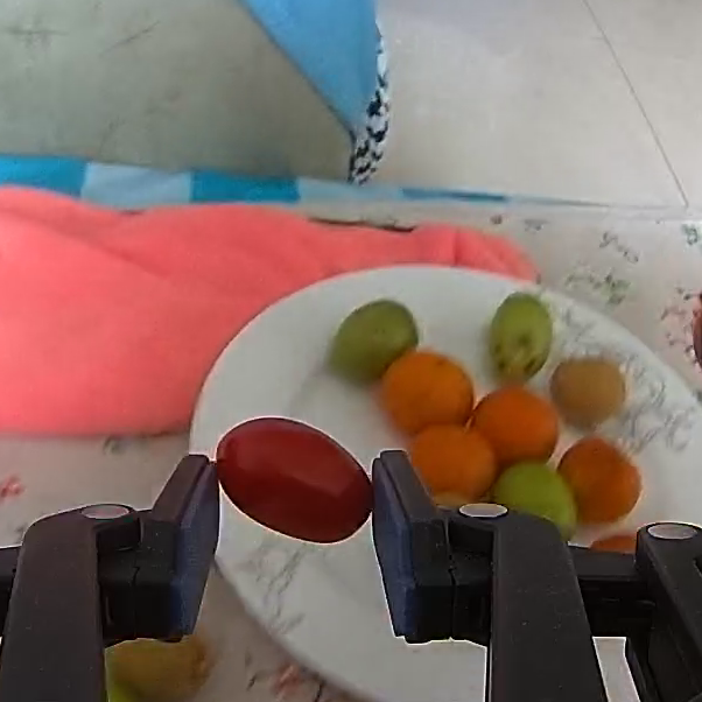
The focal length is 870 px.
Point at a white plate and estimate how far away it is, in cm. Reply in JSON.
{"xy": [316, 598], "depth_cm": 25.5}
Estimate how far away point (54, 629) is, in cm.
7.5
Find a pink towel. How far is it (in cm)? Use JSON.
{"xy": [64, 320], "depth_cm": 31.8}
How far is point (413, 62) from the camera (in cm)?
132.0
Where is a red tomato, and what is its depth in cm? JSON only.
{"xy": [285, 471], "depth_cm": 14.1}
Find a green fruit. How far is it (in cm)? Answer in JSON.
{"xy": [381, 330], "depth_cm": 32.7}
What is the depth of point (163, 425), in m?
0.313
